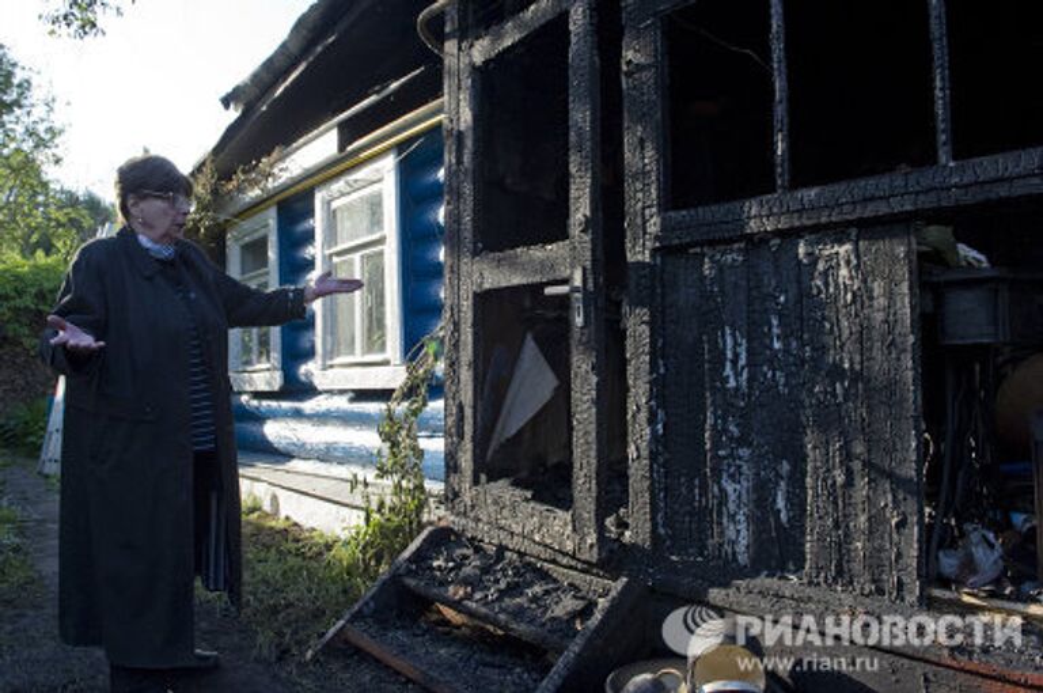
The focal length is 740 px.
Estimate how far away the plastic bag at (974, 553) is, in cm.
216.8
